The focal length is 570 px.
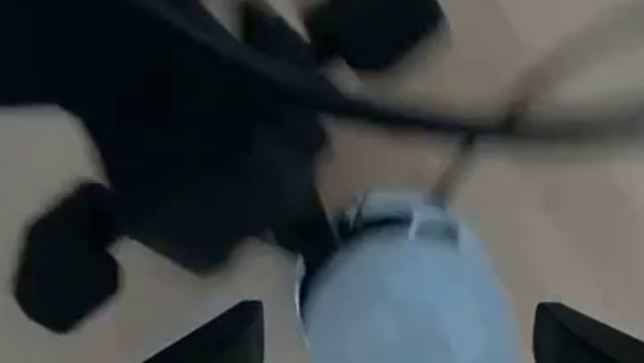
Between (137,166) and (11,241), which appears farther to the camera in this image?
(11,241)

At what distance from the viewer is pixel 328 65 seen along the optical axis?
209mm

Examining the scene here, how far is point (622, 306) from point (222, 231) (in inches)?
8.71

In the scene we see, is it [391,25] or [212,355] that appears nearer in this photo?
[212,355]

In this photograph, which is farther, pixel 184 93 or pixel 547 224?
pixel 547 224

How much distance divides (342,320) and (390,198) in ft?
0.479

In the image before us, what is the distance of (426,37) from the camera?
20.3 centimetres

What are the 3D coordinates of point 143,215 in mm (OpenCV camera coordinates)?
(-45, 9, 145)

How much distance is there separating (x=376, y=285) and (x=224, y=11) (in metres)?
0.208

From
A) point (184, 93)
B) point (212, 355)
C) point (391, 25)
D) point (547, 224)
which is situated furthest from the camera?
point (547, 224)

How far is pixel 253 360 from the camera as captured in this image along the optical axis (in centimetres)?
9.5

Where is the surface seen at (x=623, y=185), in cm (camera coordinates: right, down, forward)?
(15.4, 0.2, 28.2)

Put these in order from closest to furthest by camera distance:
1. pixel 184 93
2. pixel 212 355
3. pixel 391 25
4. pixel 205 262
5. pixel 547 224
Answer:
pixel 212 355, pixel 184 93, pixel 205 262, pixel 391 25, pixel 547 224

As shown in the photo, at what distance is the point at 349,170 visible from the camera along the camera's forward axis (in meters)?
0.295

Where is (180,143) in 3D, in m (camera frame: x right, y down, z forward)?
(-0.035, -0.009, 0.144)

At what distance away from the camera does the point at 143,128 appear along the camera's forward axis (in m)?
0.143

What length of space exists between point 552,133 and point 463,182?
0.052 metres

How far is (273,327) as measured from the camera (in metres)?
0.290

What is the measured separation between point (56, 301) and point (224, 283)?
0.099 m

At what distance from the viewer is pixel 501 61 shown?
294 millimetres

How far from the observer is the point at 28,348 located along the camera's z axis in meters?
0.300

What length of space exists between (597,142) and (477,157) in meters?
0.062

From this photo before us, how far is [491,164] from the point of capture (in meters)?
0.289
